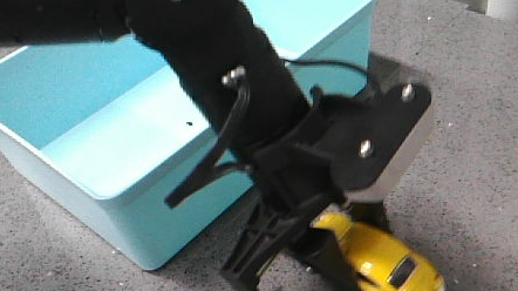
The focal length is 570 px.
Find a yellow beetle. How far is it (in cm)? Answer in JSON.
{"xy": [401, 285], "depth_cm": 36.2}
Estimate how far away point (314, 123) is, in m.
0.315
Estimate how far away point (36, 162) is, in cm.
46.0
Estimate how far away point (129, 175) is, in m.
0.548
